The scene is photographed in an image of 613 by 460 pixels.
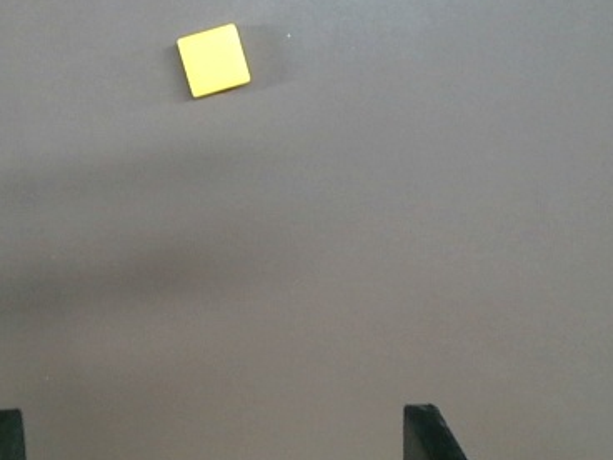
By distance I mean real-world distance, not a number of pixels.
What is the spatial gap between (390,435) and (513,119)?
33.5 centimetres

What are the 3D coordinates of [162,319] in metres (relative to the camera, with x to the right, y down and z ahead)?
(-0.141, 0.086, 0.626)

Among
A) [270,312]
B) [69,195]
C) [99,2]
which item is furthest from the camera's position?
[270,312]

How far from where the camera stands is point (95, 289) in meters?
0.61

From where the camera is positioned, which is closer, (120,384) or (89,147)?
(89,147)

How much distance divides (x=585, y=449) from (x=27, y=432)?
0.57 meters

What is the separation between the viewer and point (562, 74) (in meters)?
0.59

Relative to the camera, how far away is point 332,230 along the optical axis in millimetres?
614

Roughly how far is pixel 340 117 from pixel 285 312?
0.20 meters

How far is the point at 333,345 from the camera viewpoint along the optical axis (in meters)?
0.65

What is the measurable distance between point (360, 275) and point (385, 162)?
0.11 meters

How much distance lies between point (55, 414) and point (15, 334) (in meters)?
0.09

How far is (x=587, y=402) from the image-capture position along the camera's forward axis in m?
0.68

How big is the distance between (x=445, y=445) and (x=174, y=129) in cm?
48.9

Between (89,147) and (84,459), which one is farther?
(84,459)

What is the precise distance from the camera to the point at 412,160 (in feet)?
1.97

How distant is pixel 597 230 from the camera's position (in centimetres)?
63.2

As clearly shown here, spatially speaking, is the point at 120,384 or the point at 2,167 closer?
the point at 2,167

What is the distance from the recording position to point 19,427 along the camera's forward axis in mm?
153

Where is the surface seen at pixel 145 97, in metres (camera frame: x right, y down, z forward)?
(-0.146, -0.121, 0.571)

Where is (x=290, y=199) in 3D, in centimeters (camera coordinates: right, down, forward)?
(-1.6, -3.0, 60.4)

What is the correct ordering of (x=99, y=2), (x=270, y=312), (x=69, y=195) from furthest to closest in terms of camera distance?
(x=270, y=312) > (x=69, y=195) > (x=99, y=2)

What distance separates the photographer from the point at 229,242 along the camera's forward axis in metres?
0.61
